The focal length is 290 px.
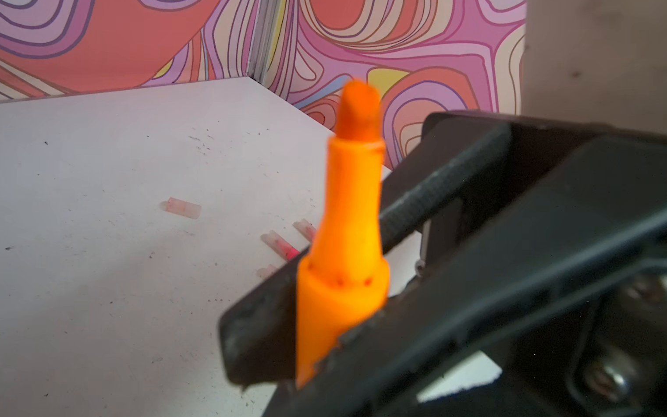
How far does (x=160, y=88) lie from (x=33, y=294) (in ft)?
1.369

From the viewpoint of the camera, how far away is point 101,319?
25.7cm

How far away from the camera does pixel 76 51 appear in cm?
46.0

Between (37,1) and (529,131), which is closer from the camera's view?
(529,131)

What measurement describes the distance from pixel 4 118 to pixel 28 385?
330 mm

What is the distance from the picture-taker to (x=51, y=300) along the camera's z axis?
0.254m

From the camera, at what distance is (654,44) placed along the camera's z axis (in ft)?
0.199

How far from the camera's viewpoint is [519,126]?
71mm

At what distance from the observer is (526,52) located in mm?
84

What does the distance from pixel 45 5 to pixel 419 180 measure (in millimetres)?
588

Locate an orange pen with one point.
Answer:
(342,242)

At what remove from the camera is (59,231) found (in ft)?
0.977

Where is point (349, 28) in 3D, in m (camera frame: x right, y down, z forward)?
(0.038, -0.380, 0.657)

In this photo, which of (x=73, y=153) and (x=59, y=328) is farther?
(x=73, y=153)

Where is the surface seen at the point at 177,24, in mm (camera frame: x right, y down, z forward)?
(-297, -329, 567)

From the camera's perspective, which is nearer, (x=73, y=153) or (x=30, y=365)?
(x=30, y=365)

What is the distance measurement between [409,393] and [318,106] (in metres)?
0.777

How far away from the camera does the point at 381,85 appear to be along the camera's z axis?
670mm
